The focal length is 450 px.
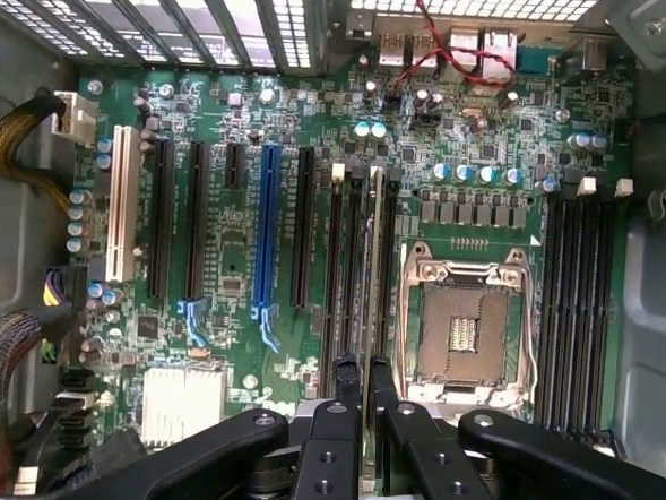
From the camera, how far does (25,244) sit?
22.8 cm

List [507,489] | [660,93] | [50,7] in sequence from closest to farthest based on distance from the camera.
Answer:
[507,489]
[50,7]
[660,93]

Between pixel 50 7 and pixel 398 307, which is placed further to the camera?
pixel 398 307

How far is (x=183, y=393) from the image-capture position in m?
0.25

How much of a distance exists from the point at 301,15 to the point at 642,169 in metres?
0.20

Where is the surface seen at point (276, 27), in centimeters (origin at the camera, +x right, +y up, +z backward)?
(-2.5, 10.0, -19.7)

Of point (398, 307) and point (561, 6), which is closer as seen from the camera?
point (561, 6)

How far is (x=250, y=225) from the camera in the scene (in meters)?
0.26

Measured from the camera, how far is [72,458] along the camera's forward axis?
9.69 inches

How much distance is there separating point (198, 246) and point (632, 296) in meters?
0.25

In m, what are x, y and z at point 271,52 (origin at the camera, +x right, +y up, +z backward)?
(-0.031, 0.100, -0.224)

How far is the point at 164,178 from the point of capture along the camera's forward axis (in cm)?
24.6

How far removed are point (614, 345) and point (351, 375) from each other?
0.19 meters

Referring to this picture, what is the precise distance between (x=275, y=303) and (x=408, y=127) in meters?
0.13

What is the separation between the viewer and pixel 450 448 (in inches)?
3.53

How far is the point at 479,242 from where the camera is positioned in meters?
0.26

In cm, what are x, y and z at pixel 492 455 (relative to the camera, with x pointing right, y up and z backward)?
(3.5, -4.5, -9.8)

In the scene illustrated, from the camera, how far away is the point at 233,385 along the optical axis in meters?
0.26

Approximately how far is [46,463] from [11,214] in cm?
12.9

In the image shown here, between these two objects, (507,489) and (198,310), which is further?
(198,310)

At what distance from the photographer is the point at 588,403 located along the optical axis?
25.6cm

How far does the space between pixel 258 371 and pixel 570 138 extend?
22.5 centimetres

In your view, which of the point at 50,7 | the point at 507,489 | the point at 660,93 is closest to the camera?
the point at 507,489
